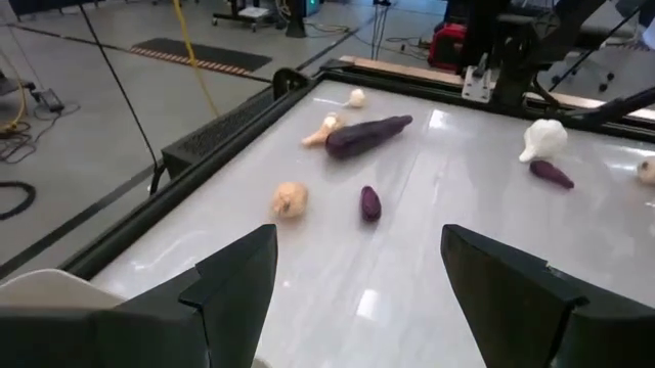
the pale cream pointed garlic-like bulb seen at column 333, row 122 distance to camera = 49.1 cm
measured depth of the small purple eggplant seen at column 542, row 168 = 45.9 cm
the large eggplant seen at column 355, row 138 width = 3.7 cm
